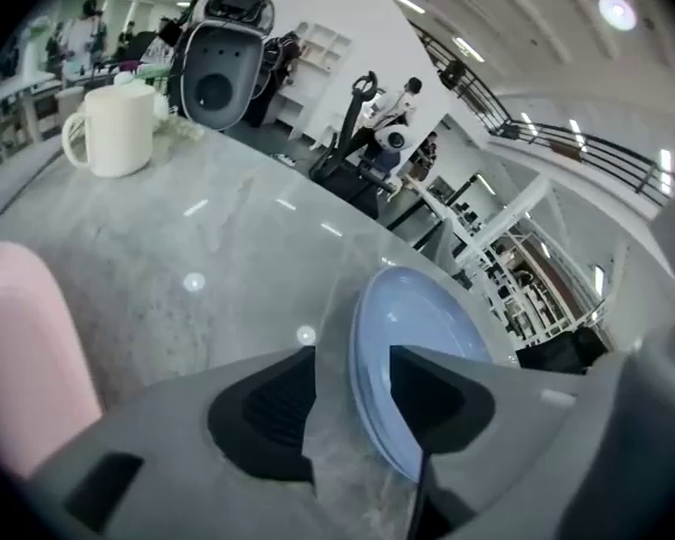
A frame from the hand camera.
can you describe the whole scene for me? a gripper with dark fingertips reaches over a shiny grey marble-look table, with blue dishware between its fingers. a cream mug stands near the far edge and something smooth and pink is at the left. behind the table is a big bright indoor space with people, white shelves, equipment and a railed upper level.
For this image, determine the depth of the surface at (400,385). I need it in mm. 82 millimetres.
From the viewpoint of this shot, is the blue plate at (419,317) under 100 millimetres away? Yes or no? No.
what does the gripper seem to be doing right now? gripping or picking up tableware
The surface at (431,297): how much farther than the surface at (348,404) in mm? 99 millimetres.
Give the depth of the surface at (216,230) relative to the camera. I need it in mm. 163 millimetres.
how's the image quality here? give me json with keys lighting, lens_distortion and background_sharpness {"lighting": "bright indoor overhead lights", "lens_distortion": "strong fisheye", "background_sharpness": "somewhat soft"}
